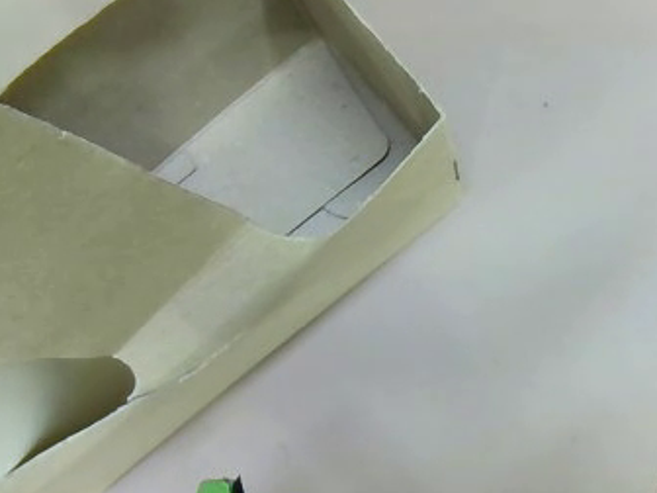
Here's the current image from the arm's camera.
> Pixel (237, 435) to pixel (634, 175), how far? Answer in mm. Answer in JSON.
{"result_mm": 168}
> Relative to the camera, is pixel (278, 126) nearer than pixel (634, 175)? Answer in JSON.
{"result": false}
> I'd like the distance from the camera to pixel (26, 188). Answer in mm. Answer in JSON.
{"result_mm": 84}
